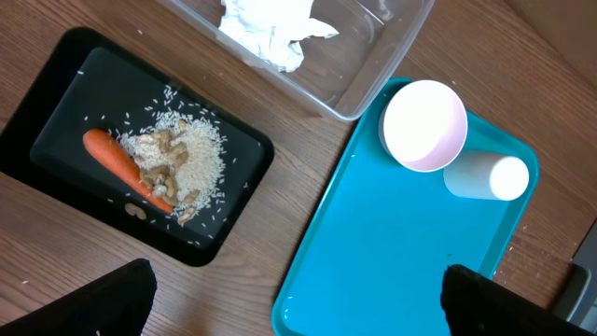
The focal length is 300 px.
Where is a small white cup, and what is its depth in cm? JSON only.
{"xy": [486, 175], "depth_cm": 38.7}
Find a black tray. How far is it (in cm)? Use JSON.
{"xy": [96, 82], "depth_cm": 37.0}
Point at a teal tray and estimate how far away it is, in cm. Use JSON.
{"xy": [395, 229], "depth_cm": 45.3}
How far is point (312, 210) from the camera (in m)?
0.43
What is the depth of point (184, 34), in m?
0.39
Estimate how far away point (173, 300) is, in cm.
41.0
